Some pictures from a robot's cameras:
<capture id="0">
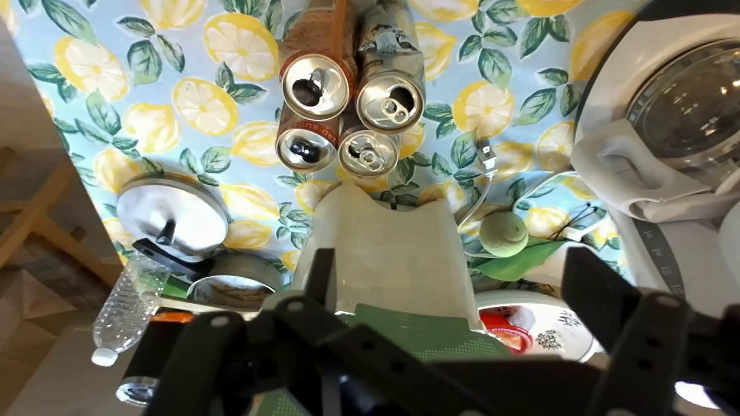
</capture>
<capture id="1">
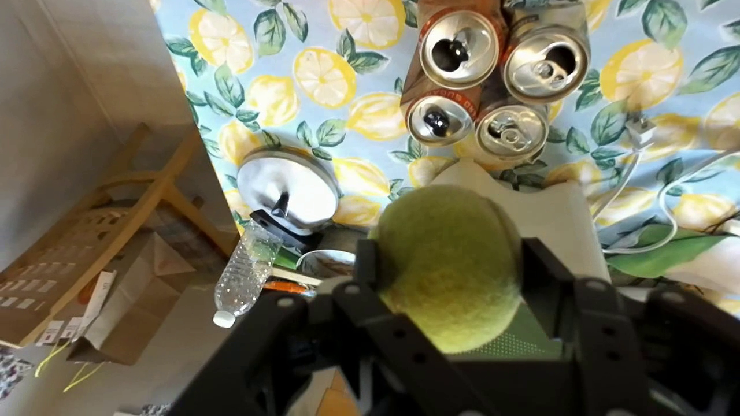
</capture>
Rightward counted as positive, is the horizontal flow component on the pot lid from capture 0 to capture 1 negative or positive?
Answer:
positive
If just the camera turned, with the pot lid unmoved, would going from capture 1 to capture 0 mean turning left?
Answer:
no
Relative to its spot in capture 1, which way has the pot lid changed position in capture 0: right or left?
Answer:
left
